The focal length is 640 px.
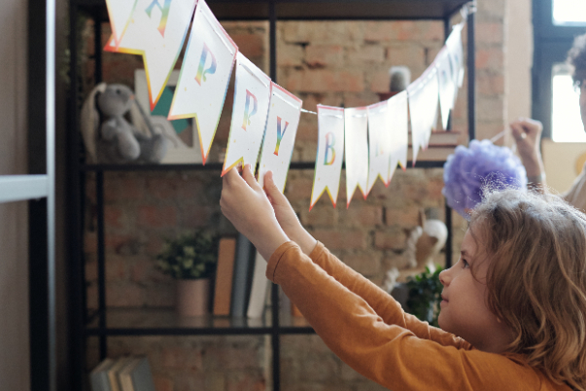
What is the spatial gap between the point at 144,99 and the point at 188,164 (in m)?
0.26

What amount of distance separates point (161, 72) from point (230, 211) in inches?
11.6

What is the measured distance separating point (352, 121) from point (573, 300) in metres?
0.55

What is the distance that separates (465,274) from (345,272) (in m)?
0.21

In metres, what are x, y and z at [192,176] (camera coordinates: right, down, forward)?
(-0.33, -0.06, 2.14)

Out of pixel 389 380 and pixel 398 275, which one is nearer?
pixel 389 380

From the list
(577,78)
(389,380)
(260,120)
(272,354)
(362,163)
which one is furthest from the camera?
(272,354)

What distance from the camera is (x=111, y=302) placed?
2166mm

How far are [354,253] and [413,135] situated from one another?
0.68 metres

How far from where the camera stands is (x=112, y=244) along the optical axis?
7.06 ft

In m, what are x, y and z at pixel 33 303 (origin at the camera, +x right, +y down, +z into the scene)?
(-0.35, 0.15, 0.88)

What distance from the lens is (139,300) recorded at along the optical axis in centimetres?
216

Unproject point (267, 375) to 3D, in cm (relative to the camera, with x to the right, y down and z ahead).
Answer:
(-9, 61, 216)

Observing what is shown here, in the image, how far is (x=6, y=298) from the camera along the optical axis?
60.1 inches

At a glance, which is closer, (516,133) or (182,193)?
(516,133)

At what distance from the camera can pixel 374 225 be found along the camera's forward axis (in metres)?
2.17

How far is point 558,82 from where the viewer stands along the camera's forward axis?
92.0 inches

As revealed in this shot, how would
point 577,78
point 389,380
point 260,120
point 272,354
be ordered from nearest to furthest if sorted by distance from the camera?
point 389,380 < point 260,120 < point 577,78 < point 272,354

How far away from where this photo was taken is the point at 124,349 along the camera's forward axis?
2.15 meters

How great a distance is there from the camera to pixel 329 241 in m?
2.18

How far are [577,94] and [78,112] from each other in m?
1.46

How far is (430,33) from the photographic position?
7.11 feet

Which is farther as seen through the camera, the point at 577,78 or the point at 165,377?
the point at 165,377
